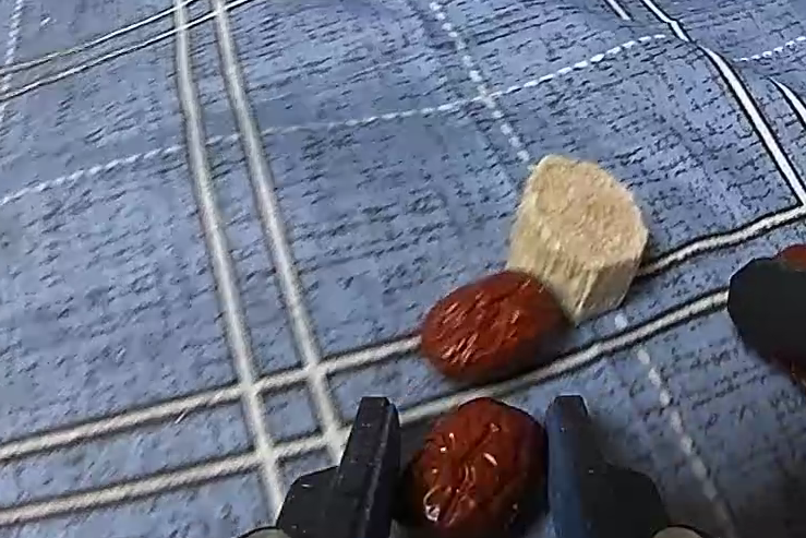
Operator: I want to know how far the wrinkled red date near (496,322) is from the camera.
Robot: About 13.3 cm from the camera.
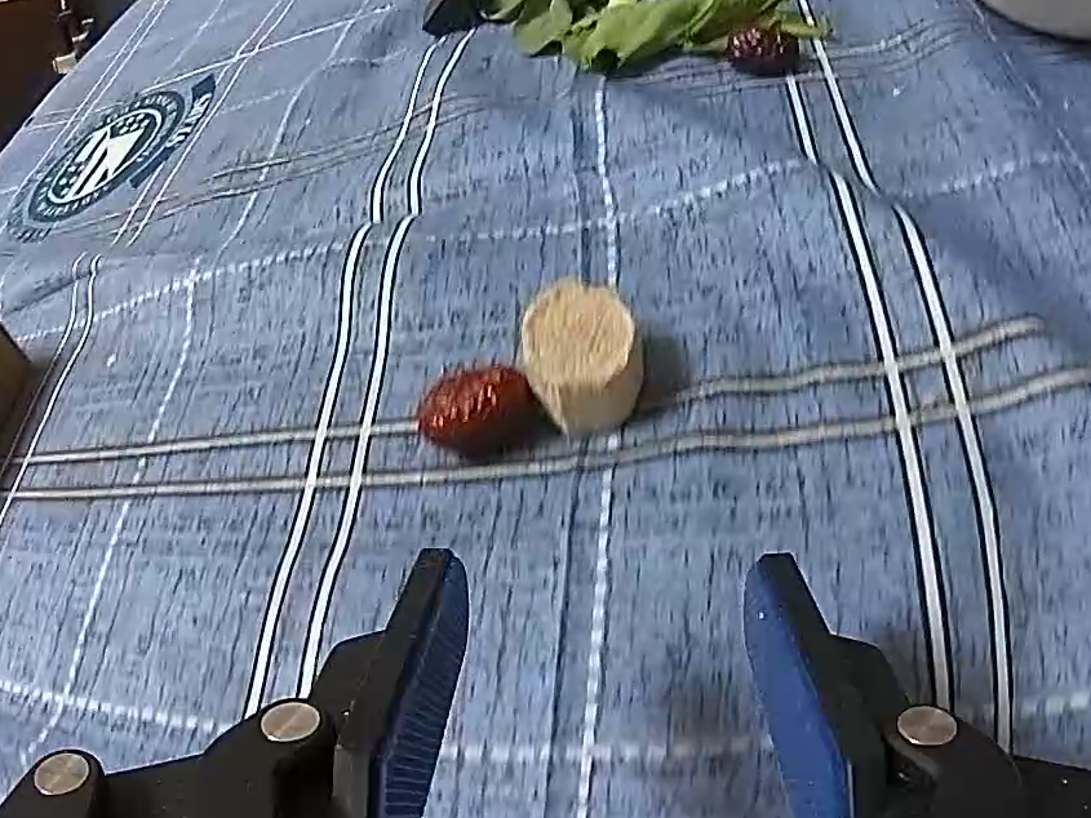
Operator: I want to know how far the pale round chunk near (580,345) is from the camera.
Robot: About 18.7 cm from the camera.
